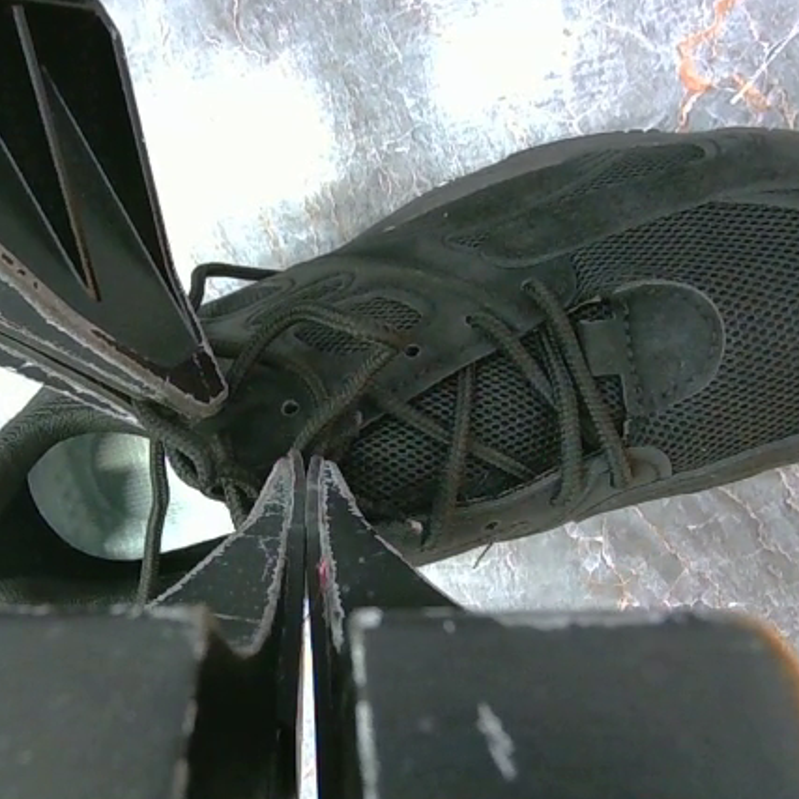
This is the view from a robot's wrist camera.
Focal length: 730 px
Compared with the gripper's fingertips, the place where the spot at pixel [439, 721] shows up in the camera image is lower.
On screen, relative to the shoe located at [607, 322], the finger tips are lower.
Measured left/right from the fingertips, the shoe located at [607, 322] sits 6.5 centimetres right.
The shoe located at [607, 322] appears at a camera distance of 16.0 centimetres.
